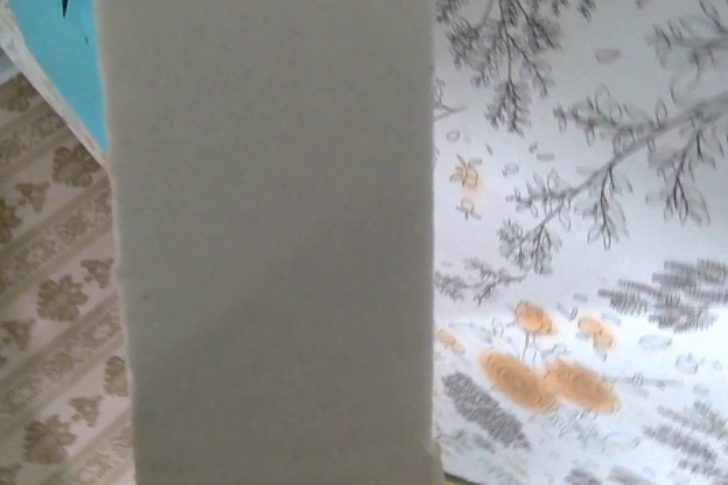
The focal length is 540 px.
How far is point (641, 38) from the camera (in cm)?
12.0
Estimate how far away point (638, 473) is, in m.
0.24
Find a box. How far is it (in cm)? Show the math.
Location: (273, 275)
Edges: (122, 291), (431, 283)
Size in pixels = sqrt((431 - 122)^2 + (291 - 283)^2) = 309 px
Physical size: about 3.0 cm
Distance = focal length * physical size / size in pixels = 540 * 3.0 / 309 = 5.2 cm
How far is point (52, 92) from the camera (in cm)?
63.8
